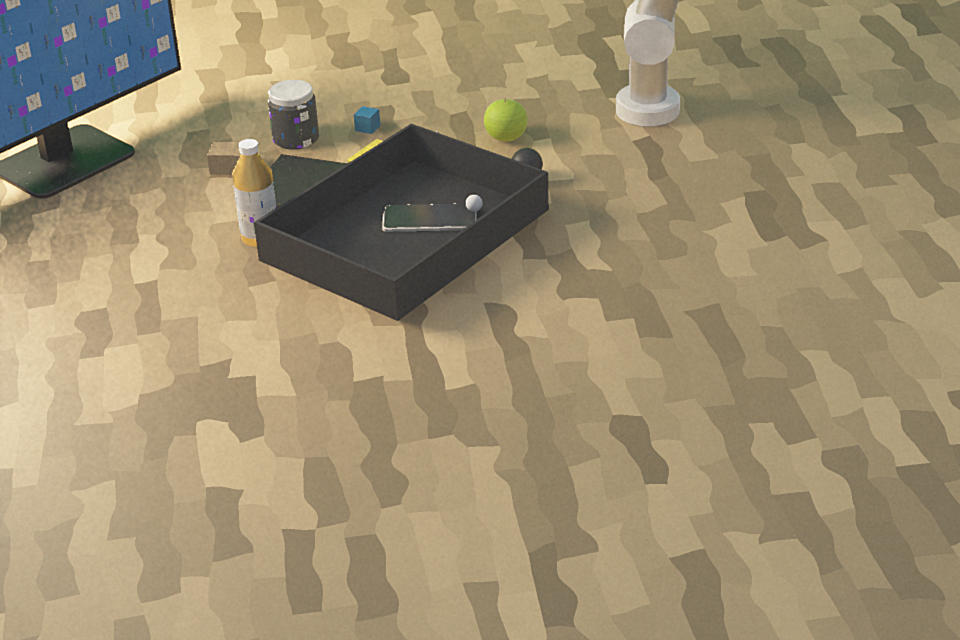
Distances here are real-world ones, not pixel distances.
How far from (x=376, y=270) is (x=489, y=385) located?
0.361m

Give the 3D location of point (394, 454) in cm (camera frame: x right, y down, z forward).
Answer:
(-12.0, 18.9, 238.1)

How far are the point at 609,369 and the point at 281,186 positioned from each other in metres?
0.751

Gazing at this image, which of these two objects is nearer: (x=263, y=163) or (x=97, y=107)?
(x=263, y=163)

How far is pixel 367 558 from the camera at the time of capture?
221.0cm

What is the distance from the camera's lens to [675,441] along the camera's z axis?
7.812ft

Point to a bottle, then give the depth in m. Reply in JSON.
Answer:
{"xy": [252, 189], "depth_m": 2.772}

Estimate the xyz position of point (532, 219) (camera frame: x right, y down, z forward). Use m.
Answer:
(0.089, -0.170, 2.864)

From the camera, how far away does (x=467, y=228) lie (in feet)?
8.914

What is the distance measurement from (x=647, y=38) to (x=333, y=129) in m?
0.604

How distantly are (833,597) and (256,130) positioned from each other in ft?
4.989

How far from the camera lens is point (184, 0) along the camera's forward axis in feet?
11.968

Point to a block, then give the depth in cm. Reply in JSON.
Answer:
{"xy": [367, 120], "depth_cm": 312.1}

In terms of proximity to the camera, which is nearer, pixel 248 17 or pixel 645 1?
pixel 645 1

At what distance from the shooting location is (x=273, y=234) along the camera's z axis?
2.739 metres

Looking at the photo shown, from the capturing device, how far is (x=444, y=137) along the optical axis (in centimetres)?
296.3

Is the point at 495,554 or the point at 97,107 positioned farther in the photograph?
the point at 97,107

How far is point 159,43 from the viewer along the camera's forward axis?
3.151m

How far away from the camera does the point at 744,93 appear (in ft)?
10.536
